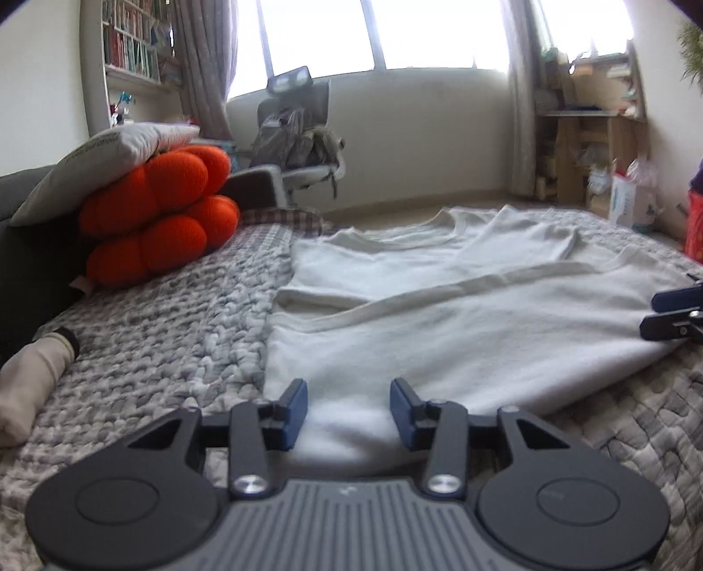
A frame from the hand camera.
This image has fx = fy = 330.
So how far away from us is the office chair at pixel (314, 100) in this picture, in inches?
The depth is 63.3 in.
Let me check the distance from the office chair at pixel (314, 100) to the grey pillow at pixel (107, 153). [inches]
Somewhere around 56.5 in.
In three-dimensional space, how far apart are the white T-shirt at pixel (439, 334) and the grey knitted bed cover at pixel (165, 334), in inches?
roughly 11.4 in
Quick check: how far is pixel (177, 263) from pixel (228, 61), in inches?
I get 75.7 in.
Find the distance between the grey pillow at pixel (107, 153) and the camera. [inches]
Depth: 16.6 in.
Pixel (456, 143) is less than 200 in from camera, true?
yes
